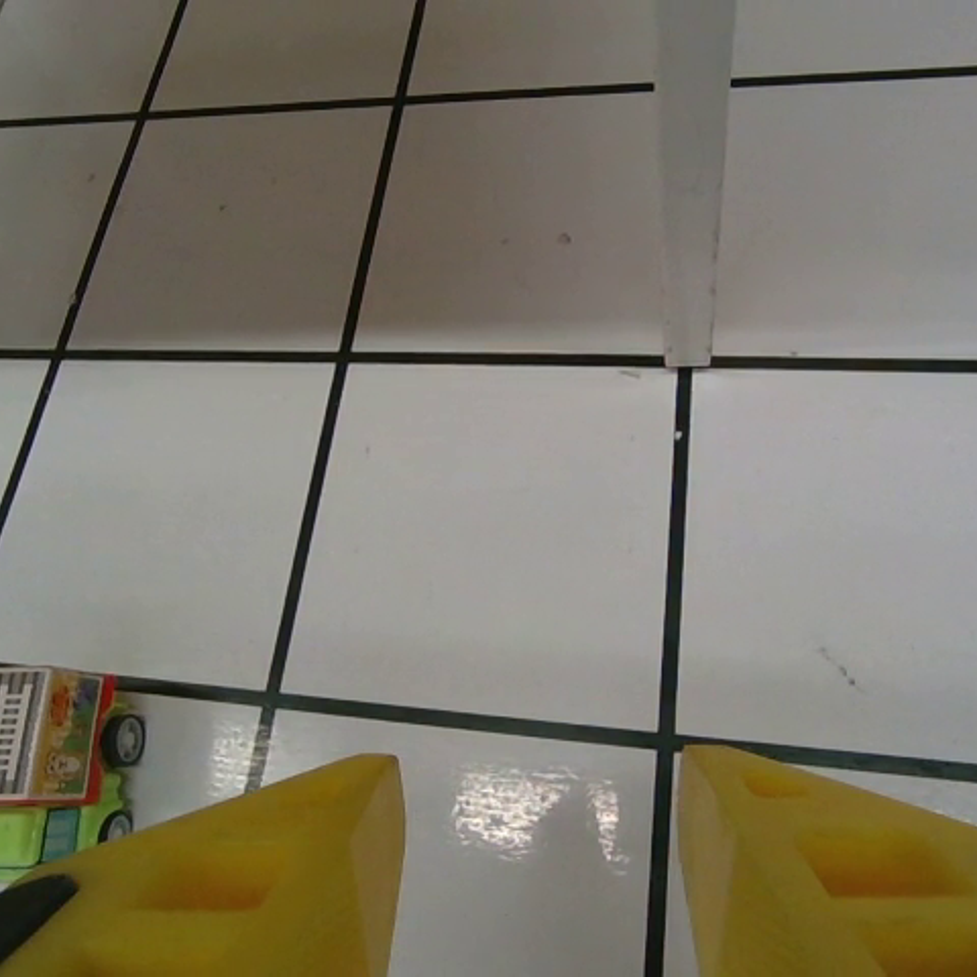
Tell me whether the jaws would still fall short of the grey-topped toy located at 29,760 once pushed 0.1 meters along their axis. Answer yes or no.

no

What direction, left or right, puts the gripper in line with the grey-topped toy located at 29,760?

left

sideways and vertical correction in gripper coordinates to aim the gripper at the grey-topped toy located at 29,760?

left by 0.108 meters; down by 0.055 meters

